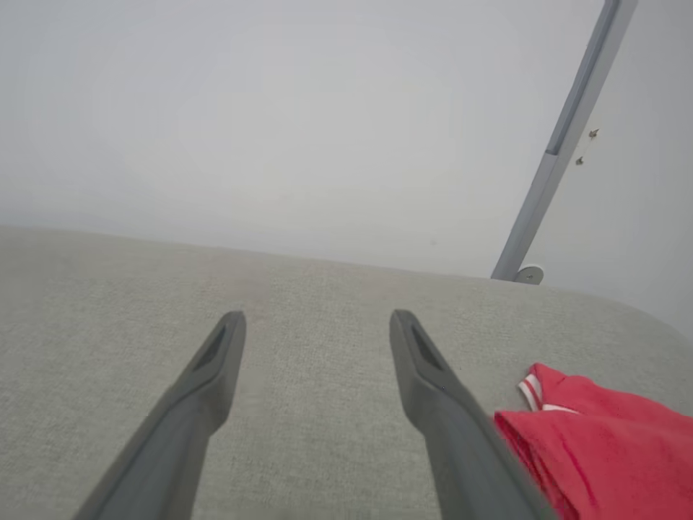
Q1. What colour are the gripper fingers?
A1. Dark grey

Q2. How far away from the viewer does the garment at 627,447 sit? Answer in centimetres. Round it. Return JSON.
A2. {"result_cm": 19}

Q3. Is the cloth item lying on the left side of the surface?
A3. No, it's on the right side.

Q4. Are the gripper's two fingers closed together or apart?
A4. The gripper's two fingers are apart, with nothing held between them.

